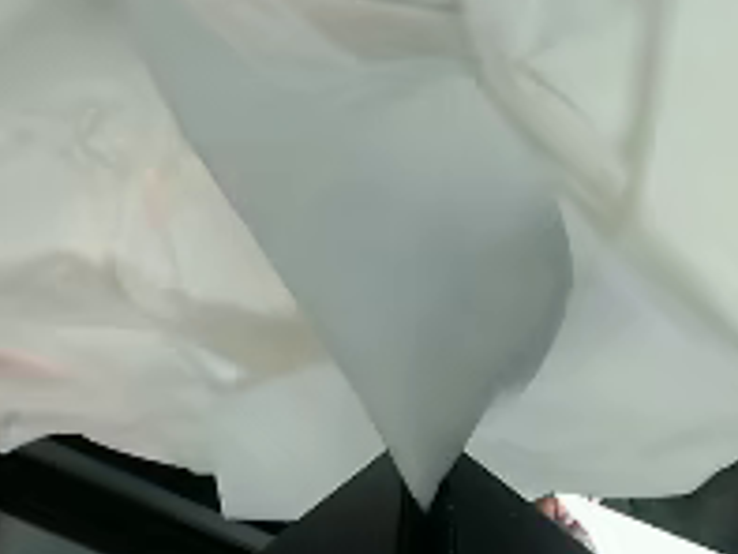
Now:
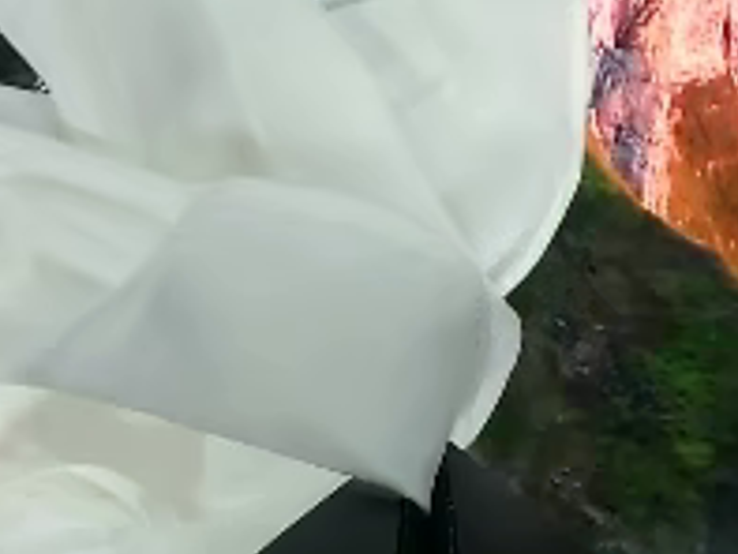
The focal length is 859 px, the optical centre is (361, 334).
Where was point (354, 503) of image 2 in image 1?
on the gripper
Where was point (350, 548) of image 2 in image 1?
on the gripper
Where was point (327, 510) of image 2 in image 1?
on the gripper
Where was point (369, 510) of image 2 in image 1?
on the gripper
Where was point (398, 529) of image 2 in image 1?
on the gripper
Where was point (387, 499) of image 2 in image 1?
on the gripper
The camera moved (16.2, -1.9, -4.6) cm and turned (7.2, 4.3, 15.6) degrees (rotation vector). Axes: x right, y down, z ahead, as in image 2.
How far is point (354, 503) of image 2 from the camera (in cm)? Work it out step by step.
Same point in image 1: it moves with the camera, so can't triangulate
Estimated depth ≈ 13.5 cm
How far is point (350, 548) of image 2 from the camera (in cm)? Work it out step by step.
Same point in image 1: it moves with the camera, so can't triangulate
Estimated depth ≈ 11.8 cm
